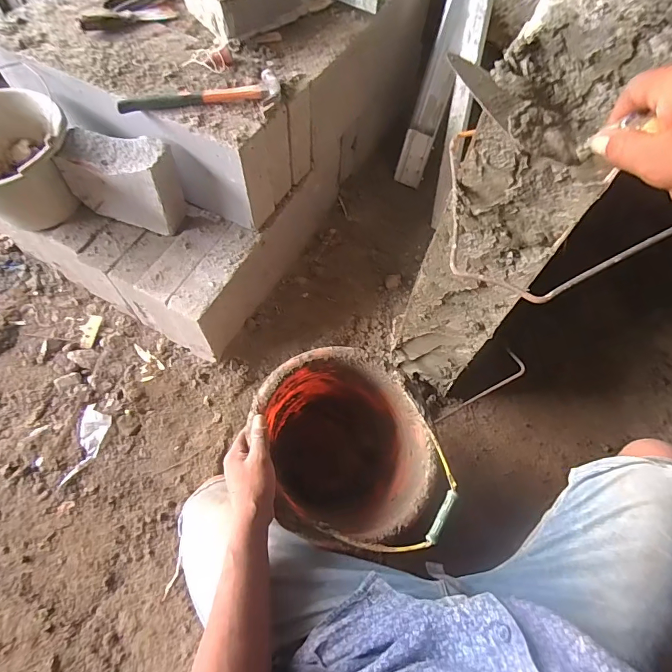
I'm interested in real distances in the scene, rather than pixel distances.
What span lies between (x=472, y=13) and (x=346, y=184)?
0.48 m

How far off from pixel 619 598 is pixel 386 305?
657mm

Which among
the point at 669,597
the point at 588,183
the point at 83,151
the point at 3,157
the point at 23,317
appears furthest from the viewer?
the point at 23,317

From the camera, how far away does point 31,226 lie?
79.2 centimetres

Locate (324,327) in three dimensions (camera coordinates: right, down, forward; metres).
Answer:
(-0.027, -0.019, 0.948)

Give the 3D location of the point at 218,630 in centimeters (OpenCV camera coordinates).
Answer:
(-11.4, 28.6, 40.1)

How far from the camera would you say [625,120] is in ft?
0.95

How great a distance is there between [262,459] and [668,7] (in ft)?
2.01

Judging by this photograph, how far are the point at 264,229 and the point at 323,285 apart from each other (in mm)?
225

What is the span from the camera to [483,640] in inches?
12.82

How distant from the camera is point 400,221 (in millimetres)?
1117

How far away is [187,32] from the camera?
810mm

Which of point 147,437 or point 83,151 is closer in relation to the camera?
point 83,151

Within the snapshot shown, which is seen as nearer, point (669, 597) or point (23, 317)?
point (669, 597)

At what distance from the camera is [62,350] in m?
0.91

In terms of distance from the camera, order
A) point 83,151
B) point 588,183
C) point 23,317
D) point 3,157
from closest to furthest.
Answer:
point 588,183 → point 83,151 → point 3,157 → point 23,317

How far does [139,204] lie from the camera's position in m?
0.77

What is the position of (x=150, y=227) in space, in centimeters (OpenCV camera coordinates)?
(-37.1, -21.7, 83.0)

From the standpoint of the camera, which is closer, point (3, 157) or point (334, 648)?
point (334, 648)

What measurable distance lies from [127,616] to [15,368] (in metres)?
0.56

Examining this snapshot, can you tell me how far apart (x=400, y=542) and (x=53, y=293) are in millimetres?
941

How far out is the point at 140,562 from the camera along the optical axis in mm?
717

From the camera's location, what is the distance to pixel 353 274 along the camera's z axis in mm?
1030
